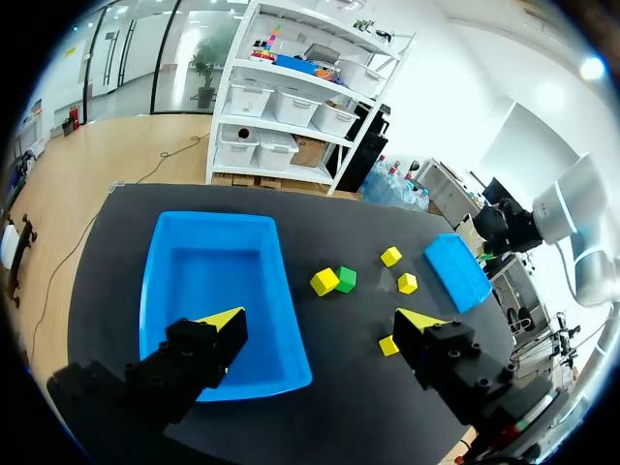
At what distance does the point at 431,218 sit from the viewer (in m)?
0.762

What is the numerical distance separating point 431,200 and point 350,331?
3.152m

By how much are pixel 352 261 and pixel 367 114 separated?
5.328 ft

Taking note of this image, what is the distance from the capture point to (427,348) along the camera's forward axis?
7.0 centimetres

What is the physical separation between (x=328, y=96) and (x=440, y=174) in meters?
2.091

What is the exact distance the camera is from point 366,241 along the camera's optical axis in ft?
1.520

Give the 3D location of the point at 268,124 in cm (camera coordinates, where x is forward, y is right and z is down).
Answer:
(118.6, -33.8, -75.0)

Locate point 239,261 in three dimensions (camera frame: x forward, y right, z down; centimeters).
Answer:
(29.8, -12.4, 3.7)

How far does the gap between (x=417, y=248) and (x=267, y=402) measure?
52.7 centimetres

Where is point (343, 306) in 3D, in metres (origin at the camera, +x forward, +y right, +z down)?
(0.324, 0.040, 0.116)

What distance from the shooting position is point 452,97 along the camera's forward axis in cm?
177.2

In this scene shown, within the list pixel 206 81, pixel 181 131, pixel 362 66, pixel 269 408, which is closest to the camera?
pixel 269 408

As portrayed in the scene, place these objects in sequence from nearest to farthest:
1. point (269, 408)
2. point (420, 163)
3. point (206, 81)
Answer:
point (269, 408), point (206, 81), point (420, 163)

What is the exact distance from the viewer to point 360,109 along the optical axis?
1587mm

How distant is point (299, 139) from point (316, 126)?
0.177 m

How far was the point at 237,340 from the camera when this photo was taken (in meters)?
0.097

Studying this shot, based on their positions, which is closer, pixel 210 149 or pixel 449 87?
pixel 210 149

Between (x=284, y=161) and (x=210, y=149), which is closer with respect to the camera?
(x=210, y=149)

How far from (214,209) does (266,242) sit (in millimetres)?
143

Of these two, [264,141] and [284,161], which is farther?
[284,161]

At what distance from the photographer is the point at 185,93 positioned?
1.768 m

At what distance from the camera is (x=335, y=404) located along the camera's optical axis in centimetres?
20.7

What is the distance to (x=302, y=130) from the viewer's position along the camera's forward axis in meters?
1.302
